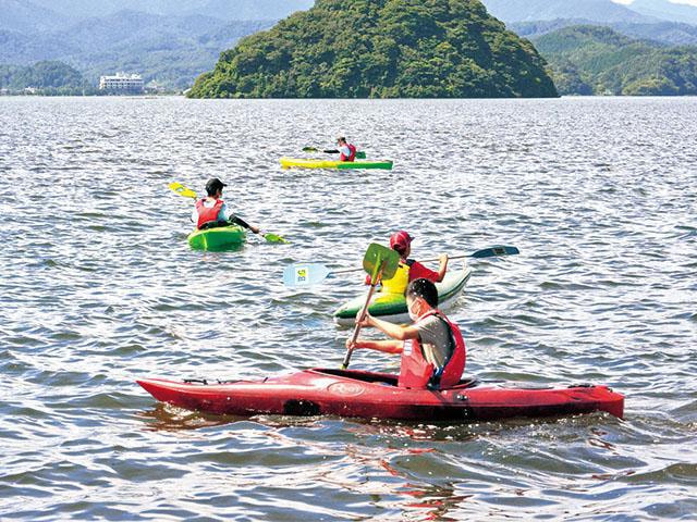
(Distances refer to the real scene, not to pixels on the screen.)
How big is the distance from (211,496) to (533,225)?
1605cm

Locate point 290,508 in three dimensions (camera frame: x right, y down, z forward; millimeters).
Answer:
(-468, 1988, 8129)

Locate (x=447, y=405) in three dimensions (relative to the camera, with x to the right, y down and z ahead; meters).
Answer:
(0.97, 1.41, 9.95)

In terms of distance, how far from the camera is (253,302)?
15.6 metres

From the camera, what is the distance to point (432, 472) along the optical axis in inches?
352

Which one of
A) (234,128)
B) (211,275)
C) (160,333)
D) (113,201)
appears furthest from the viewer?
(234,128)

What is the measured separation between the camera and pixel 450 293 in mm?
15154

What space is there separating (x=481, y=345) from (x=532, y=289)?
3.46 meters

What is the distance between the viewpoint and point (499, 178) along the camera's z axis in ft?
111

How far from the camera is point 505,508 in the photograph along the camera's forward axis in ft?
26.7

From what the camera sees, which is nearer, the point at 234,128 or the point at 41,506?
the point at 41,506

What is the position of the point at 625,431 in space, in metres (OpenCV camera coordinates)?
(2.72, 1.67, 9.96)

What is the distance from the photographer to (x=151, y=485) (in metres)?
8.59

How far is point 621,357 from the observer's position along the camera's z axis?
12561 millimetres

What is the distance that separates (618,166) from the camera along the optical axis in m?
38.1

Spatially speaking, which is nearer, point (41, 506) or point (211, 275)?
point (41, 506)

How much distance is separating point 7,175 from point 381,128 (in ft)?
125

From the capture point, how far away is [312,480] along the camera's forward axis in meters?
8.72

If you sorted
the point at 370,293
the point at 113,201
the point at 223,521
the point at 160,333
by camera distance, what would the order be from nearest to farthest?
the point at 223,521
the point at 370,293
the point at 160,333
the point at 113,201

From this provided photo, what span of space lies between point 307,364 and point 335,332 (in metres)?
1.65

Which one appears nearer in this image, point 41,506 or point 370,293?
point 41,506

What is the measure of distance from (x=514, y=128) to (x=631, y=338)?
56231mm

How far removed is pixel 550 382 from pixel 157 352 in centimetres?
484
